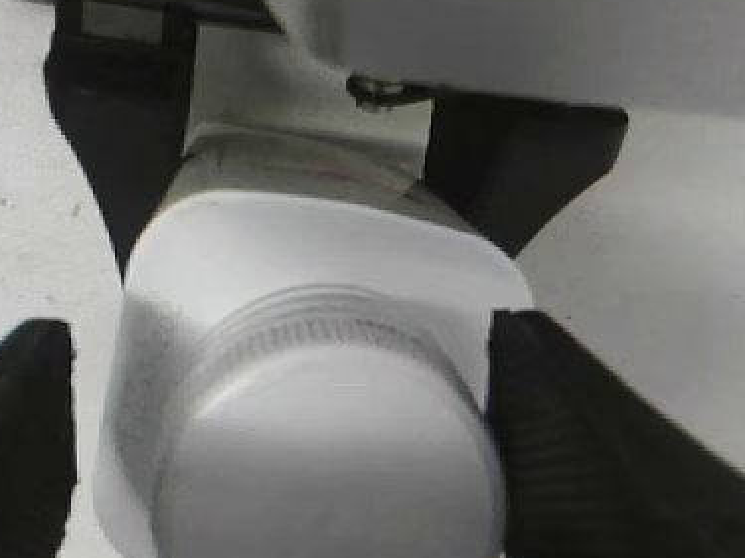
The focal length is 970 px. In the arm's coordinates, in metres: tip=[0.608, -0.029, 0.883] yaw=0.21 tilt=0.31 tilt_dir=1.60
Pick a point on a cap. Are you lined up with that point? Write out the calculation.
Cap: at (327, 509)
Where the gripper would land: (282, 390)
Offset right in the image ≈ 0.002 m
Offset up in the image ≈ -0.005 m
Image right, in the arm's axes = (cos(yaw), sin(yaw)) = (cos(0.21), sin(0.21)) = (0.978, 0.208)
Image up, in the arm's axes = (-sin(yaw), cos(yaw)) = (-0.208, 0.978)
Move = offset right × image right + offset up × image up = 0.002 × (0.978, 0.208) + (-0.005) × (-0.208, 0.978) = (0.003, -0.004) m
Target = tip + move = (0.608, -0.029) + (0.003, -0.004) = (0.611, -0.033) m
Length of the move = √(0.003² + (-0.004)²) = 0.005 m
Lined up (within 0.02 m)? 0.005 < 0.02, so yes
